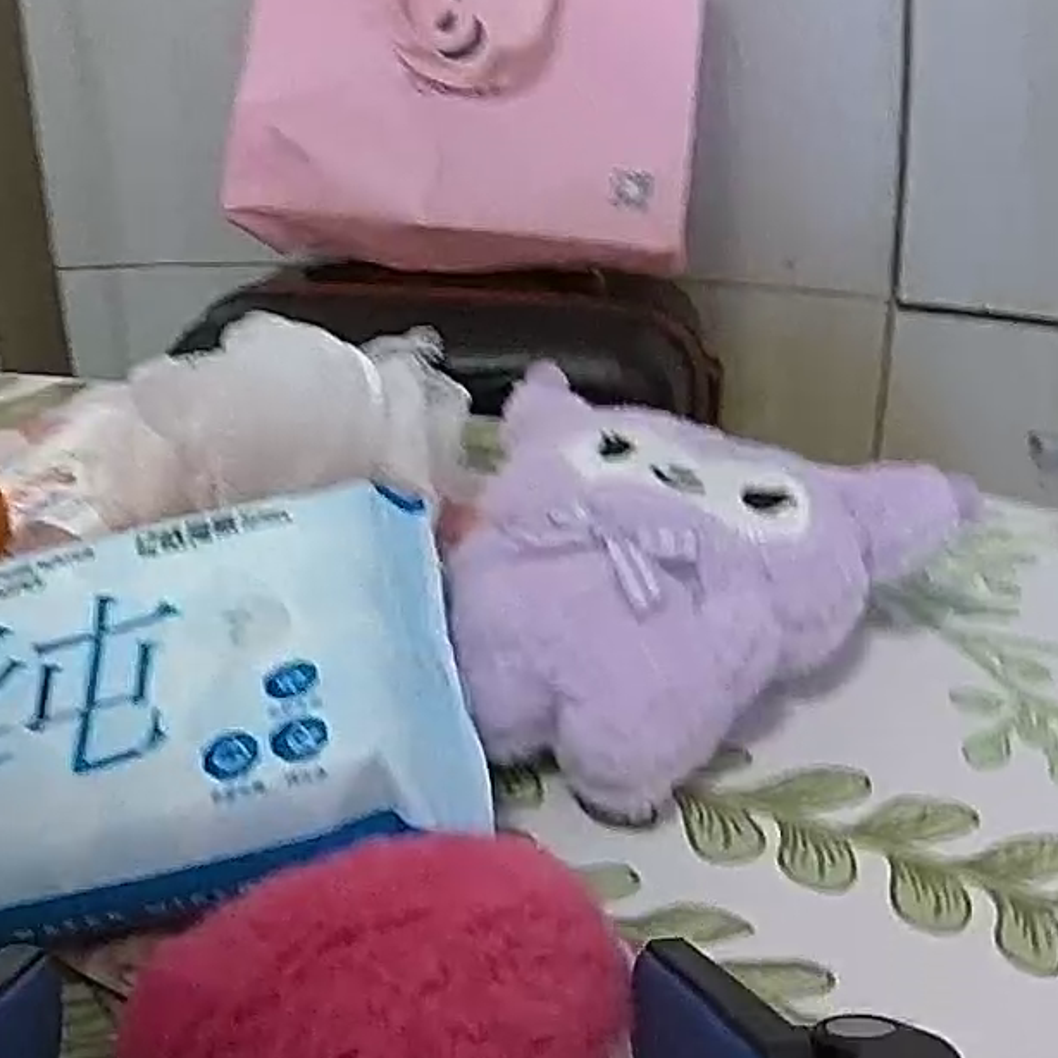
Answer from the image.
Picture this frame reflected across its horizontal center line. On which side of the white pouf, right or left, does the purple plush land?
=> Right.
Which way should the wipes pack slide to get closer to the centre of the photo, left or right?
=> Right.
To widen the gap between the white pouf and the wipes pack by nudging only the wipes pack, which side of the wipes pack do you touch, right or left, in the camera's view?
=> Right.
Ranked by vertical place in the image, with rank 1 nearest the top edge, which of the wipes pack or the pink puff has the higher-numbered rank?
=> The pink puff.
Suppose a haze effect is added that grows stronger toward the top of the picture; which of the purple plush or the pink puff looks hazier?
=> The purple plush.
